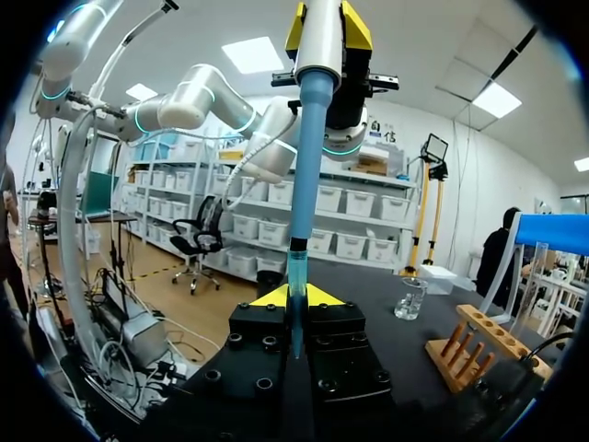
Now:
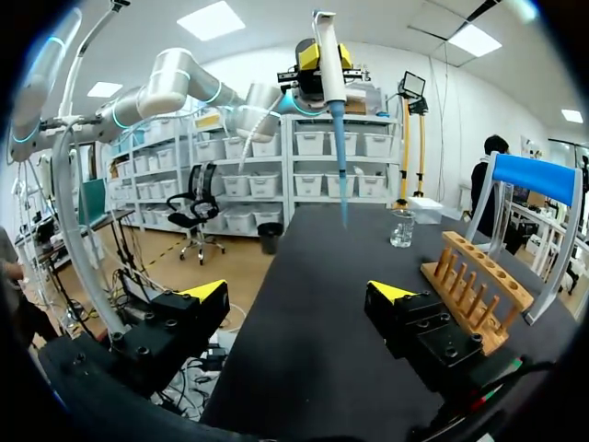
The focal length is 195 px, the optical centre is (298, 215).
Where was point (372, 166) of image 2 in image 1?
[385, 229]
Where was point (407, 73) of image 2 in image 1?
[431, 135]
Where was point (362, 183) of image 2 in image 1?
[372, 246]
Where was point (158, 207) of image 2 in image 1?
[165, 226]
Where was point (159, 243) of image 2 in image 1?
[156, 260]
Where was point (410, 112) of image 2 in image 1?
[430, 177]
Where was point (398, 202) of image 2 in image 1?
[407, 269]
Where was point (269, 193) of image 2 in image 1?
[276, 242]
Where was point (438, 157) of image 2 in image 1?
[452, 225]
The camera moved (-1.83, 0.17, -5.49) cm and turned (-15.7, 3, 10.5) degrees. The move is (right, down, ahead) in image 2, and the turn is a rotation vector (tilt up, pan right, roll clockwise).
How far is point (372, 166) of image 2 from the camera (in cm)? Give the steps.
In image 1: (385, 229)
Lens distortion: too large to triangulate
Estimated depth: about 216.6 cm
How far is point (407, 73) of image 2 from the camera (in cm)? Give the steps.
In image 1: (431, 135)
Lens distortion: too large to triangulate
Estimated depth: about 118.9 cm
